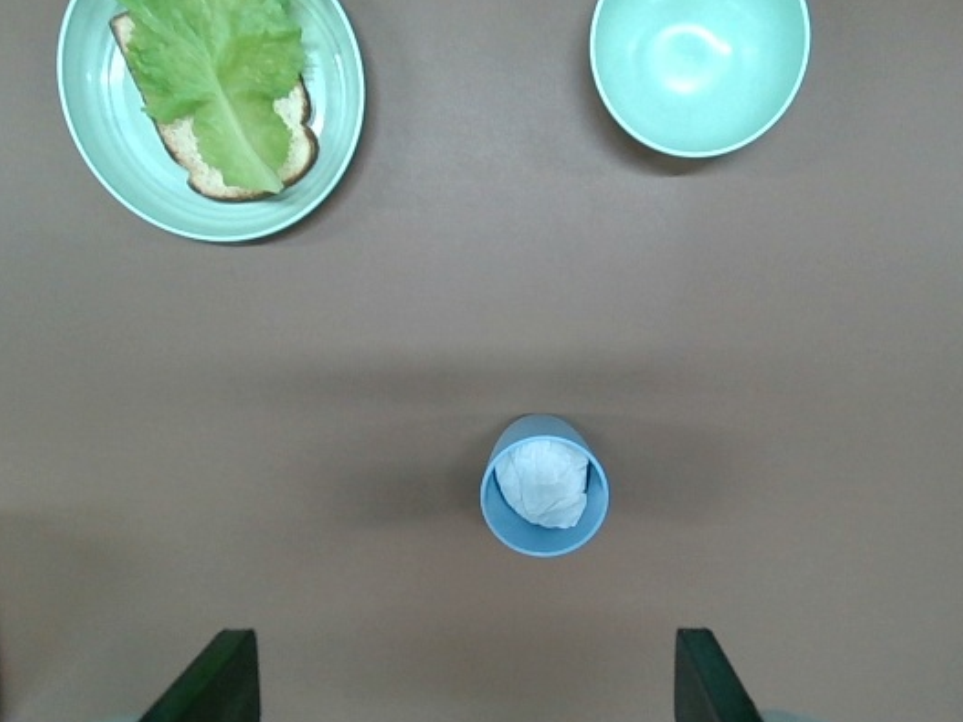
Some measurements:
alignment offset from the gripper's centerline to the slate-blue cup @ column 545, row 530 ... 31 mm to the right, 68 mm down
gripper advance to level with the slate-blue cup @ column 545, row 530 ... 306 mm
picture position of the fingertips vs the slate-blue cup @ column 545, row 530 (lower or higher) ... lower
